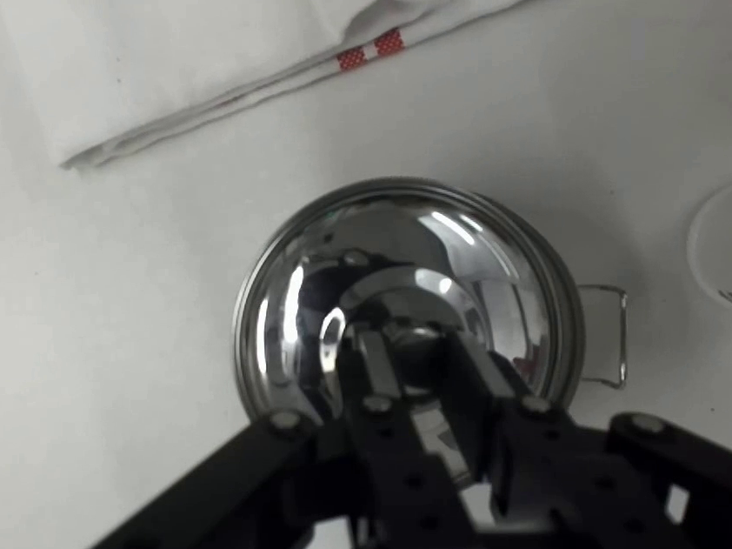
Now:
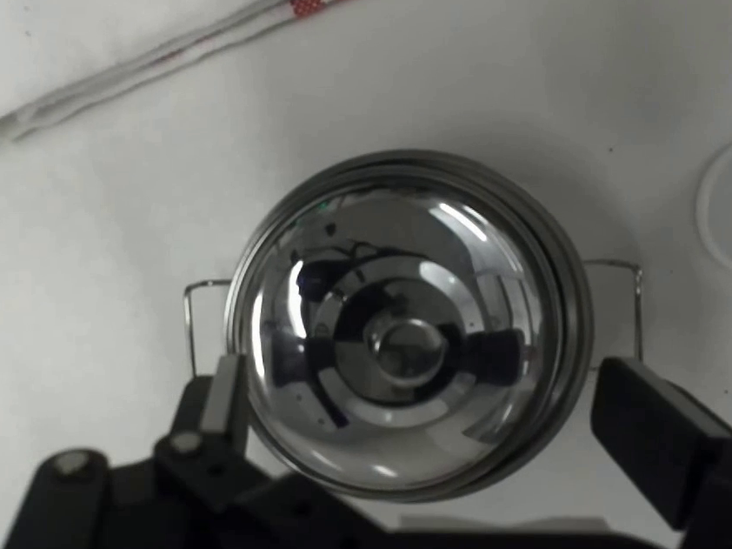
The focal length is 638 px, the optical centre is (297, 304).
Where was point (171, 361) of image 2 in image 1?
[222, 363]
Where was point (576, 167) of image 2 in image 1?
[582, 205]
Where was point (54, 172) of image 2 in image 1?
[129, 194]
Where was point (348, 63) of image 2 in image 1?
[386, 110]
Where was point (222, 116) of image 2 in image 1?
[276, 151]
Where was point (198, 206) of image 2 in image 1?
[251, 227]
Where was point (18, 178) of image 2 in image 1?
[98, 198]
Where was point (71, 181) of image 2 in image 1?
[143, 202]
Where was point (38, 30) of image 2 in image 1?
[127, 76]
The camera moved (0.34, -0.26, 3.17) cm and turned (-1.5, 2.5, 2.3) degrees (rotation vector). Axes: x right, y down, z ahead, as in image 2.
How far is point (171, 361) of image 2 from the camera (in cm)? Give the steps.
Match in image 1: (222, 363)
Lens distortion: small
With the camera's turn undone = (222, 363) rotated by (1.5, -2.5, -2.3) degrees = (196, 350)
Parallax in x = 196 − 171 = 25 px
Pixels from centre = 196 − 297 = -101 px
Depth = (focal length × move right − pixels from centre × move ahead) ÷ parallax = (638 × 0.34 − (-101) × 3.17) ÷ 25 = (216.92 − (-320.17)) ÷ 25 = 537.09 ÷ 25 = 21.5 cm
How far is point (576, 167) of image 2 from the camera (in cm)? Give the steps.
Match in image 1: (582, 205)
Lens distortion: small
With the camera's turn undone = (582, 205) rotated by (1.5, -2.5, -2.3) degrees = (546, 179)
Parallax in x = 546 − 576 = -30 px
Pixels from centre = 546 − 297 = 249 px
Depth = (focal length × move right − pixels from centre × move ahead) ÷ parallax = (638 × 0.34 − 249 × 3.17) ÷ (-30) = (216.92 − 789.33) ÷ (-30) = -572.41 ÷ (-30) = 19.1 cm
